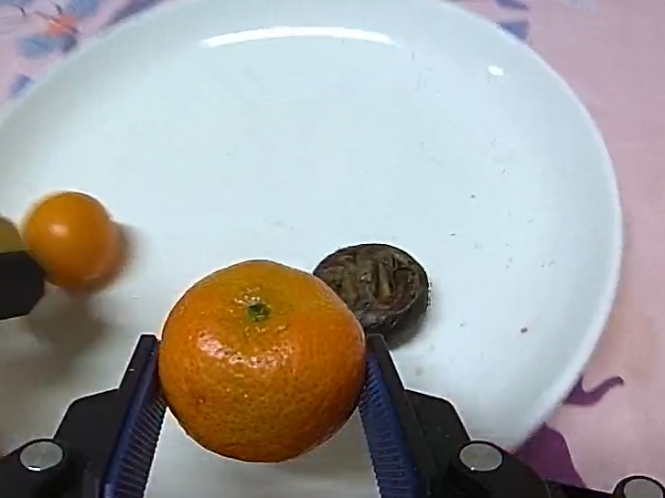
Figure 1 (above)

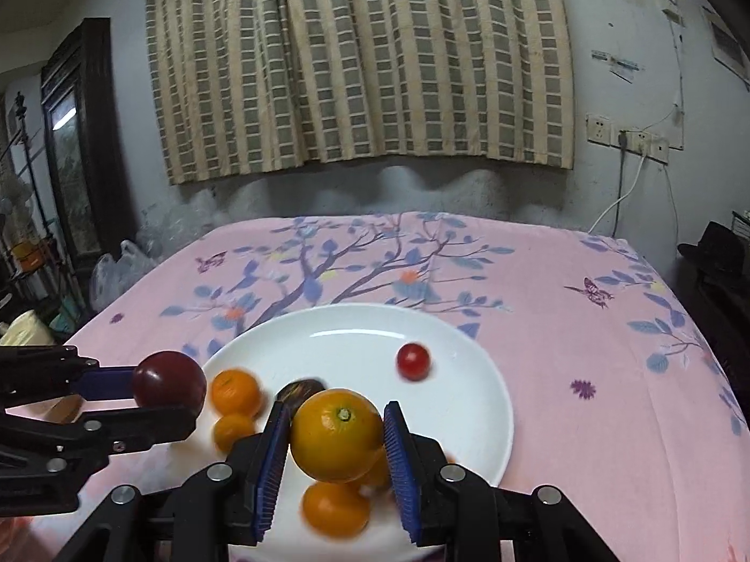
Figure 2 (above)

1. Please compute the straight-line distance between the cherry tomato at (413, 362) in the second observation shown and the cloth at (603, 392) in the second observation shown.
I'd say 185 millimeters.
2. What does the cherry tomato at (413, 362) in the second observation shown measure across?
roughly 30 millimeters
